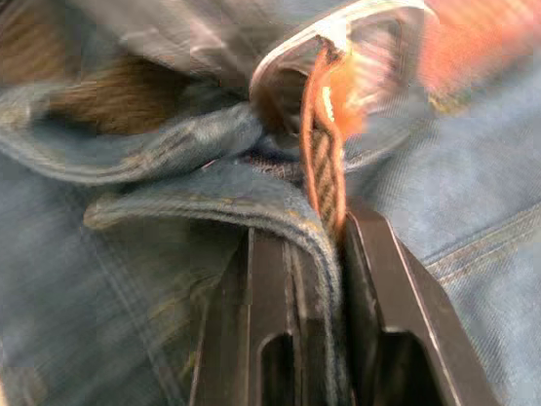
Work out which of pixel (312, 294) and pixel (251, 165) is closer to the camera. Pixel (312, 294), it seems.
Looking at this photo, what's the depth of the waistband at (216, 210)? Roughly 76 mm from the viewpoint.
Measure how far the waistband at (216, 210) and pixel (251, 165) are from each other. roughly 18 mm
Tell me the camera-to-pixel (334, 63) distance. Roughly 84 mm.
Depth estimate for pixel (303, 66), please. Pixel (303, 66) sits about 84 mm away.
